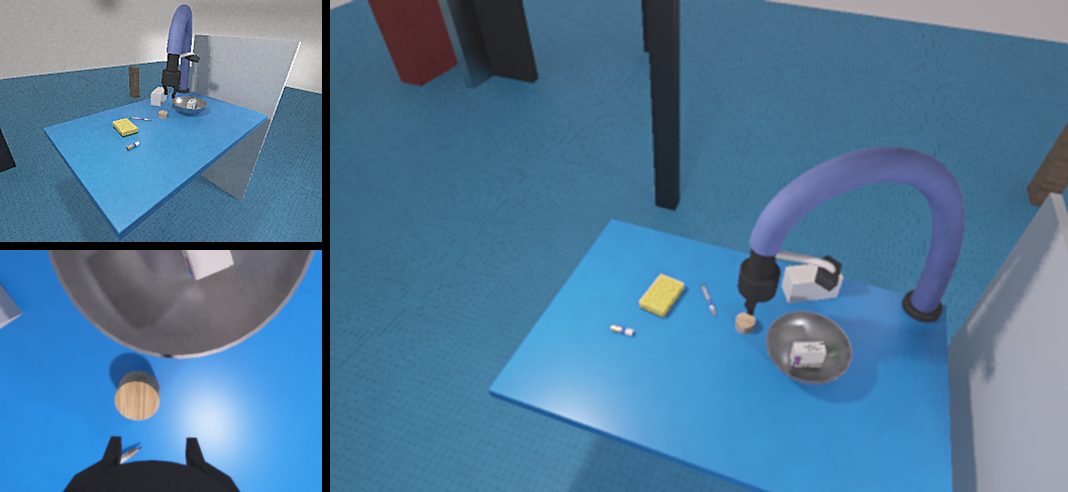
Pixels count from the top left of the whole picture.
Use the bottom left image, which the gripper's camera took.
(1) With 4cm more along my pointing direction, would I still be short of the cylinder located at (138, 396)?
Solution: yes
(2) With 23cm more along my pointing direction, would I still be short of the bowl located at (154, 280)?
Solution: no
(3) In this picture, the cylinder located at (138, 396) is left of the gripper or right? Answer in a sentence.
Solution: Relative to the end effector, the cylinder located at (138, 396) falls on the left.
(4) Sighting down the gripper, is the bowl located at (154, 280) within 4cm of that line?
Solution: no
